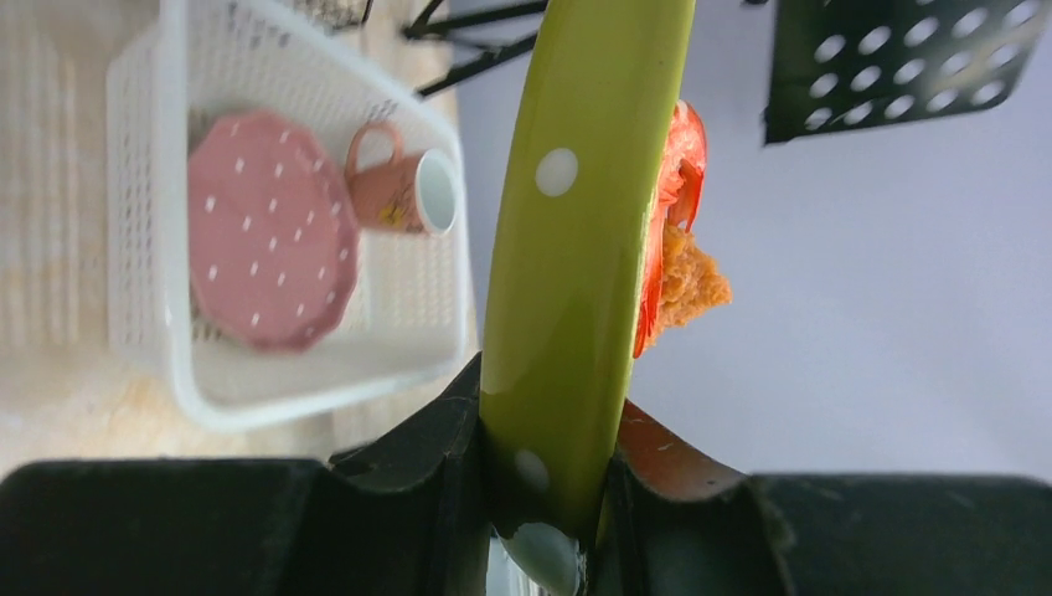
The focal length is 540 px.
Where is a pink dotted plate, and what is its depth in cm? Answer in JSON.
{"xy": [272, 216], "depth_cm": 44.4}
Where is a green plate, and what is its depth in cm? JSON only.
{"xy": [601, 93], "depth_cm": 7.8}
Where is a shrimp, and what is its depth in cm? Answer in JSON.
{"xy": [681, 174], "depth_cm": 14.1}
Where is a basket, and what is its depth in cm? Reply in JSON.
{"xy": [231, 56], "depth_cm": 36.2}
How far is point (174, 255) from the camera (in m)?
0.266
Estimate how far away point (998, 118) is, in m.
0.644
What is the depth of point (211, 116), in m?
0.403
